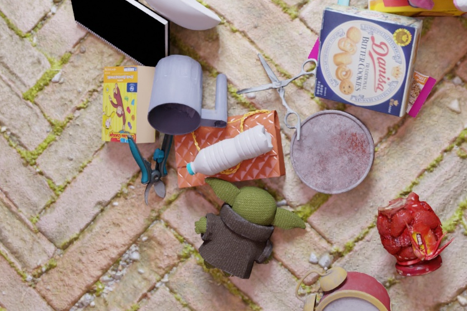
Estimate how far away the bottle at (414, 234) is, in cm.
84.9
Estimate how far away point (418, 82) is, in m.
0.896
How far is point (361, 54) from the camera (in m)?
0.844
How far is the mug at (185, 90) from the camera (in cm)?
92.2
